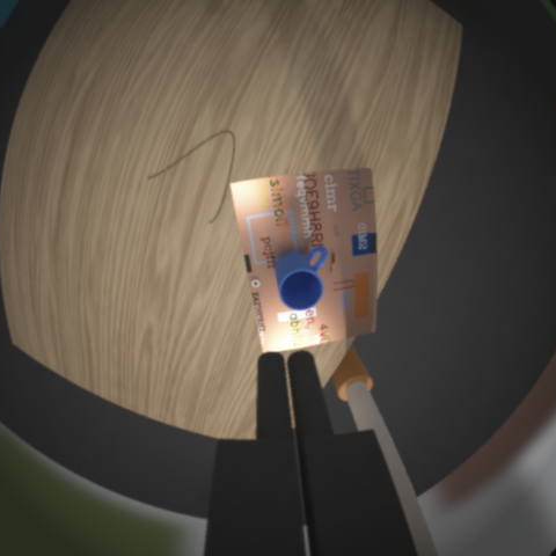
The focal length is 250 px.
If you compare the surface at (184,341) and the mug @ (300,283), the one nearest the gripper jaws is the mug @ (300,283).
To line the gripper up with the surface at (383,141), it needs to move 20.7 cm to the right.
From the fingertips, the distance to the surface at (287,264) comes to 27.4 cm.
The surface at (383,141) is at a depth of 36.2 cm.
